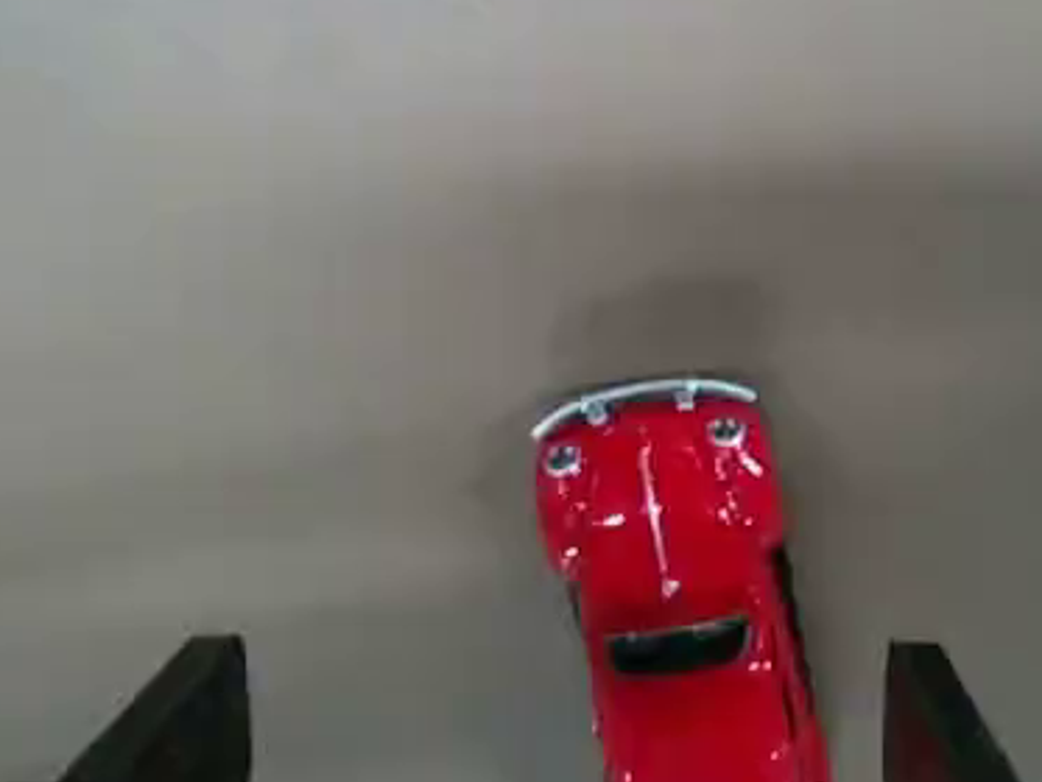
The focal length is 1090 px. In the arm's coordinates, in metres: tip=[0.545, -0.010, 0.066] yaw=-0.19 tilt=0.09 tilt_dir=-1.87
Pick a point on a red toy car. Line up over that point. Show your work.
Red toy car: at (660, 501)
Where the gripper would land: (590, 535)
Gap right in the image ≈ 0.013 m
Gap up in the image ≈ 0.007 m
Image right, in the arm's axes = (cos(yaw), sin(yaw)) = (cos(-0.19), sin(-0.19)) = (0.982, -0.189)
Image up, in the arm's axes = (-sin(yaw), cos(yaw)) = (0.189, 0.982)
Move = gap right × image right + gap up × image up = 0.013 × (0.982, -0.189) + 0.007 × (0.189, 0.982) = (0.014, 0.004) m
Target = tip + move = (0.545, -0.010) + (0.014, 0.004) = (0.559, -0.006) m
Length of the move = √(0.014² + 0.004²) = 0.015 m
Already lined up (within 0.02 m)? 0.015 < 0.02, so yes
